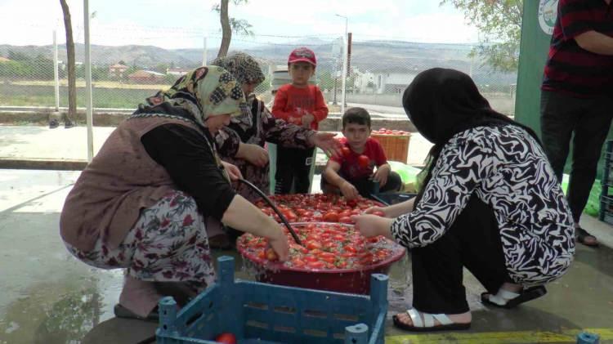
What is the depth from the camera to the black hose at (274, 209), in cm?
240.0
